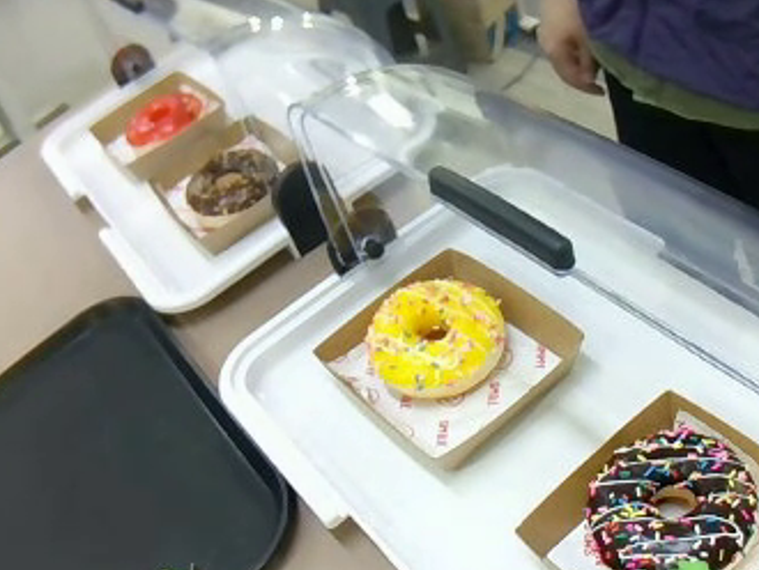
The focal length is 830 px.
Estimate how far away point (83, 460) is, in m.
0.587
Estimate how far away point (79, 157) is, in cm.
89.5
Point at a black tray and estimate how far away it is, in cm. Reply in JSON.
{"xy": [95, 472], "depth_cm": 57.6}
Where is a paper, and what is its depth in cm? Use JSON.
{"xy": [435, 426], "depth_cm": 53.1}
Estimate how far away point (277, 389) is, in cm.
58.1
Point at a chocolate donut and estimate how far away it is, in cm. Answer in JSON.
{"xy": [681, 465], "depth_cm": 43.9}
